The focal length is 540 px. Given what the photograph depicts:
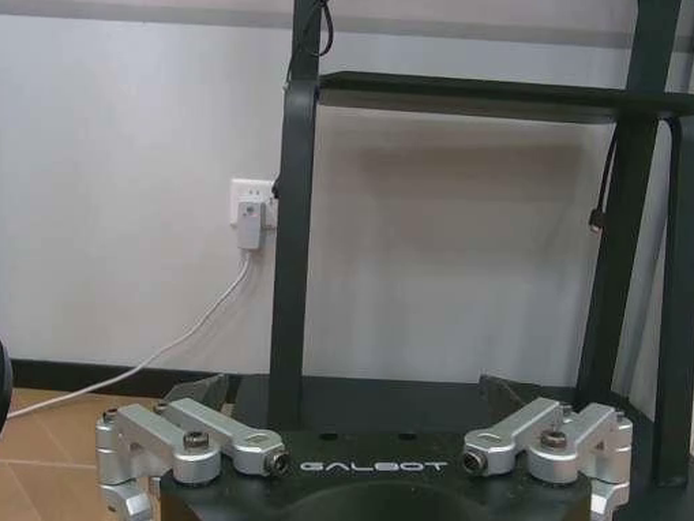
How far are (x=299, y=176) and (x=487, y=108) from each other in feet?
0.920

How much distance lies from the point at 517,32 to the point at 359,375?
676 millimetres

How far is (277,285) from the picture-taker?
0.685 metres

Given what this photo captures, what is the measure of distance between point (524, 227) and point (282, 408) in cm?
55.9

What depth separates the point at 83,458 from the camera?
32.60 inches

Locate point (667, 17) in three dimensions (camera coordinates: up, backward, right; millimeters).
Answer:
(357, -795, 469)

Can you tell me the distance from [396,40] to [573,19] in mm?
299

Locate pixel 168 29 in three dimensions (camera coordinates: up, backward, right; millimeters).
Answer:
(395, -899, -305)

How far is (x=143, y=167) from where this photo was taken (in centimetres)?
94.8

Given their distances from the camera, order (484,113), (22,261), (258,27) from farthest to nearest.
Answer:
(22,261)
(258,27)
(484,113)

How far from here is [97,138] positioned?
3.072 ft

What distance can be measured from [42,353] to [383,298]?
0.674 m

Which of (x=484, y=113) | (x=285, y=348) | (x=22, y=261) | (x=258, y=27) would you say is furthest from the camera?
(x=22, y=261)

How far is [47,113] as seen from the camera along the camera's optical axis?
926 millimetres

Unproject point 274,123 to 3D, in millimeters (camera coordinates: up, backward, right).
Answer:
(240, -936, -127)

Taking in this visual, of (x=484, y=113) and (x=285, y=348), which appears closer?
(x=285, y=348)

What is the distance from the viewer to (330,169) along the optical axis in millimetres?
953

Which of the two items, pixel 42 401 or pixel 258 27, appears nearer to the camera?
pixel 258 27

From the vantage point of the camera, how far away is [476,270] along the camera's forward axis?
0.996m

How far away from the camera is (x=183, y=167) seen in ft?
3.113

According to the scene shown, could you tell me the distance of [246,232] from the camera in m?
0.939

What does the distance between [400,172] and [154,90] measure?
45.3 cm

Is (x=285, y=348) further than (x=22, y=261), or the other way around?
(x=22, y=261)
